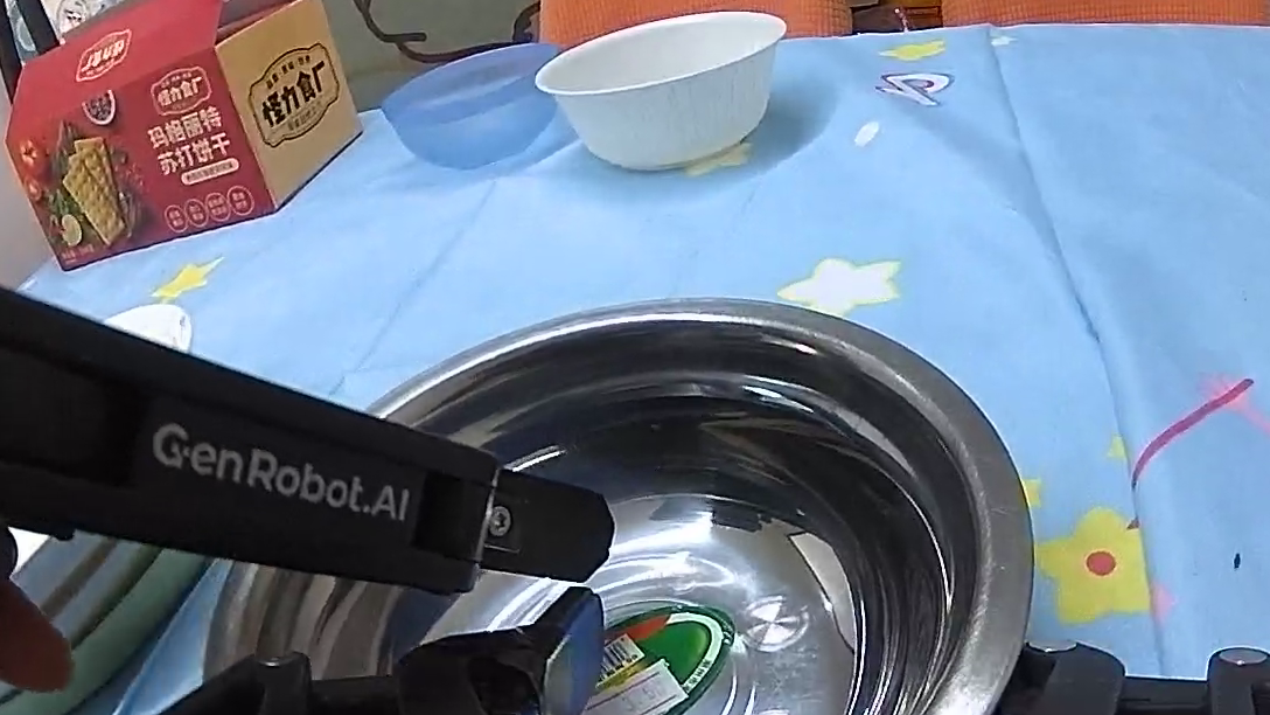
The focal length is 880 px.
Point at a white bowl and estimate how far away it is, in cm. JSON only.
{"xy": [657, 95], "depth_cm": 33.2}
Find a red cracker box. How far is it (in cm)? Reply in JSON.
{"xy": [197, 99], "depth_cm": 40.2}
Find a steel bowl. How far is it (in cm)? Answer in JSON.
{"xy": [788, 469], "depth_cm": 15.1}
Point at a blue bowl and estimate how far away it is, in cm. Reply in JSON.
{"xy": [476, 111], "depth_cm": 39.0}
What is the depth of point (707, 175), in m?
0.362
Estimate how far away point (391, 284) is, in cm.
33.5
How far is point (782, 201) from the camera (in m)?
0.330
